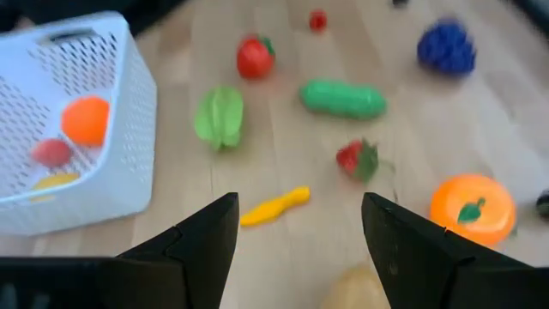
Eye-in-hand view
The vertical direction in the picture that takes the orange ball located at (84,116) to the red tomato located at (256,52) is up.
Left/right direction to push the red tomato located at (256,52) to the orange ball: left.
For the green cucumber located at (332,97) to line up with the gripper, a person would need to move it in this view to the left.
